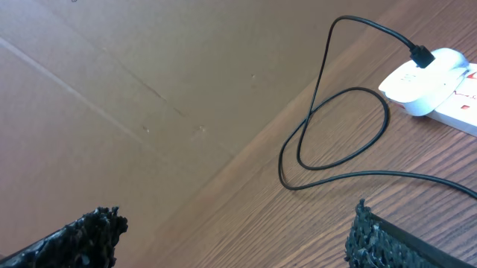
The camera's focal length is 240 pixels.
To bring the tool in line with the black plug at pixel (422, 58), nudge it right.
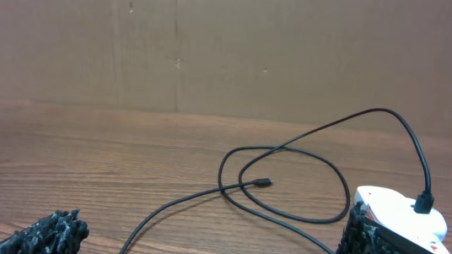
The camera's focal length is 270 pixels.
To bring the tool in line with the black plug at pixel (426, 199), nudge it right.
